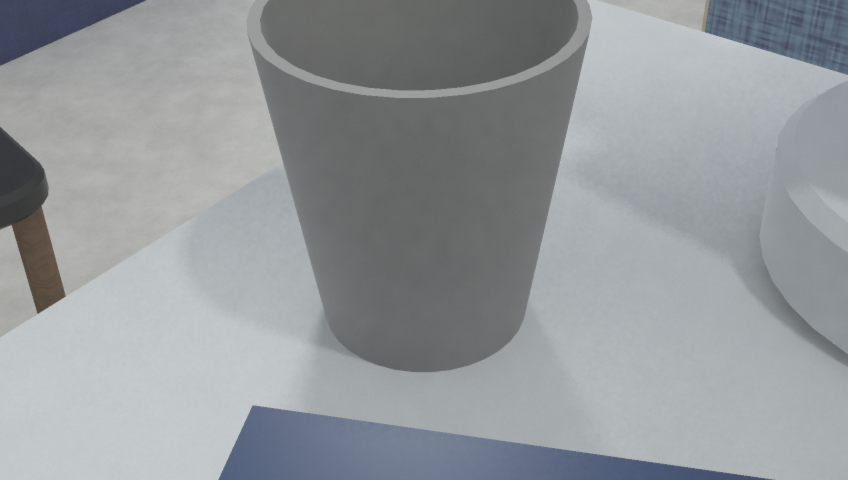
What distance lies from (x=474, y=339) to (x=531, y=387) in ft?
0.060

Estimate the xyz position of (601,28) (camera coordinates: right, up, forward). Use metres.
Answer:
(0.068, 0.081, 0.433)

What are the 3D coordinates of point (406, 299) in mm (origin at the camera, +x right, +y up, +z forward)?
(-4, -14, 265)

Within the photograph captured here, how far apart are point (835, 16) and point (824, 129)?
11.91 inches

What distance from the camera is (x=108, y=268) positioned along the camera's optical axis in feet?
5.273

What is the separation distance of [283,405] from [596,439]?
0.075 m

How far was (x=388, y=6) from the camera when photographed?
0.288 metres

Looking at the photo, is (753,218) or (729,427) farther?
(753,218)

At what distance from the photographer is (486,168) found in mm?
240

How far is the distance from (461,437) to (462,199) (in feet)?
0.198

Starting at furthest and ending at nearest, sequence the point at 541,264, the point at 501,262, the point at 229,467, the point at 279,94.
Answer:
1. the point at 541,264
2. the point at 501,262
3. the point at 279,94
4. the point at 229,467

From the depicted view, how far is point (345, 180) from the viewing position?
0.799ft

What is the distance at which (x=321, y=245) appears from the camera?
267mm

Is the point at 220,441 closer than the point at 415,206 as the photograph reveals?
No

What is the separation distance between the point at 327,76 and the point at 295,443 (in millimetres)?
115

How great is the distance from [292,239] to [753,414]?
137 mm

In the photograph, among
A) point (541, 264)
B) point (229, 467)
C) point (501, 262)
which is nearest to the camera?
point (229, 467)

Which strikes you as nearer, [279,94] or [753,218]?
[279,94]

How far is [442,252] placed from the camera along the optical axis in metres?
0.254

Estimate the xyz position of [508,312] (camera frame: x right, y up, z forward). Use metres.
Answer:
(0.021, -0.018, 0.281)

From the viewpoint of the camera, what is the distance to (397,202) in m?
0.243

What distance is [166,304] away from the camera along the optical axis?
0.306 meters

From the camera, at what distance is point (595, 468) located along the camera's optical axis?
196 mm
